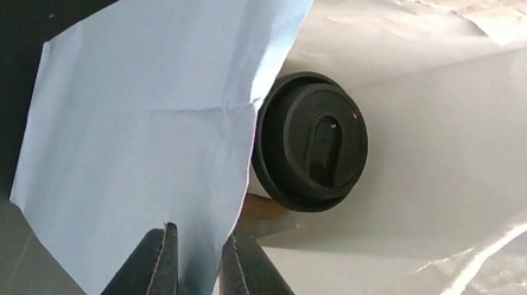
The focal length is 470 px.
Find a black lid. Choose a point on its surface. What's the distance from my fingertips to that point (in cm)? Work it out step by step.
Where the fingertips would meet: at (198, 252), depth ≈ 9.6 cm
Black lid: at (311, 145), depth ≈ 27.4 cm
Ahead = object depth - fingertip depth = 27.4 - 9.6 = 17.8 cm
Right of the fingertips ≈ 6.8 cm
Down from the fingertips ≈ -0.2 cm
Straight-line distance = √(ahead² + right² + down²) = √(17.8² + 6.8² + (-0.2)²) = 19.1 cm
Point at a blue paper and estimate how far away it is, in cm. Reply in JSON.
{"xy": [151, 89], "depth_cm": 14.5}
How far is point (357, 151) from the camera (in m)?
0.28
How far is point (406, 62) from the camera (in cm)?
27.6
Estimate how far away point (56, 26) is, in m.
0.35
